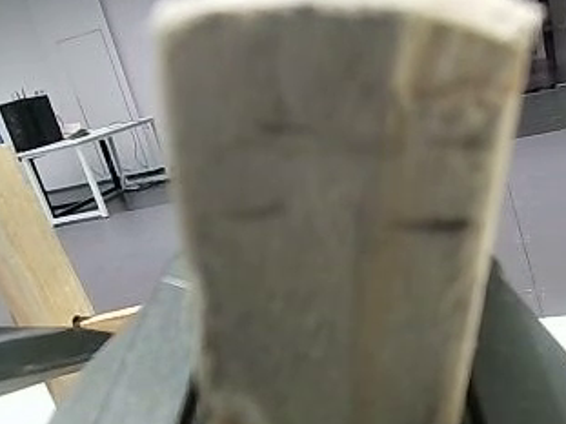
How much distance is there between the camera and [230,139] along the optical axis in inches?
2.13

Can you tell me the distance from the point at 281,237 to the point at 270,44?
0.019 meters

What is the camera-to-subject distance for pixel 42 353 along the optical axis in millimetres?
130

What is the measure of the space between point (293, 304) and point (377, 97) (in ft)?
0.077

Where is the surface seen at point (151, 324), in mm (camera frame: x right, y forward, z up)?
(-17, 74, -14)

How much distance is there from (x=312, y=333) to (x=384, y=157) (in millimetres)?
21

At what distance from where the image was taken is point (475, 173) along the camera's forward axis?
0.053m

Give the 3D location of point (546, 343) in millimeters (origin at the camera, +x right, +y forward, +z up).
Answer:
(33, 67, -17)

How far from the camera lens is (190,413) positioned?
6.3cm

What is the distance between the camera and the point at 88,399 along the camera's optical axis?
0.066 metres

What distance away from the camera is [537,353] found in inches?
2.60

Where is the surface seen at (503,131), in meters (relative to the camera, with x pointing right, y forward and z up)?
(0.021, 0.052, 0.008)

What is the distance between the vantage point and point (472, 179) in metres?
0.053

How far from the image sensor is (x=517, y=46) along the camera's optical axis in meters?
0.049

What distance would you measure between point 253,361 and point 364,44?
0.115ft

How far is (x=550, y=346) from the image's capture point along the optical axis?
6.7 centimetres
